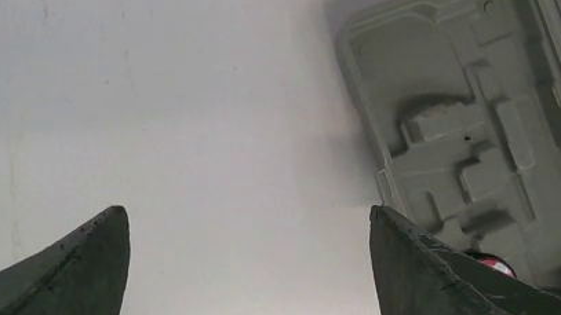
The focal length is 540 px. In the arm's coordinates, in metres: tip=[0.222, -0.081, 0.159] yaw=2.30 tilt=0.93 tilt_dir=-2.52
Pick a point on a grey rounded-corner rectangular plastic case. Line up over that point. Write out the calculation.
Grey rounded-corner rectangular plastic case: at (495, 138)
Going straight down, the gripper lands at: (214, 199)
Gap right in the picture ≈ 0.162 m
Gap up in the picture ≈ 0.033 m
Picture right, in the arm's axes = (cos(yaw), sin(yaw)) = (cos(2.30), sin(2.30)) = (-0.666, 0.746)
Picture up, in the arm's axes = (-sin(yaw), cos(yaw)) = (-0.746, -0.666)
Move = gap right × picture right + gap up × picture up = 0.162 × (-0.666, 0.746) + 0.033 × (-0.746, -0.666) = (-0.133, 0.099) m
Goal = tip + move = (0.222, -0.081) + (-0.133, 0.099) = (0.089, 0.018) m
Distance to move = √((-0.133)² + 0.099²) = 0.166 m
Lined up already (within 0.02 m)? 0.166 ≥ 0.02, so no
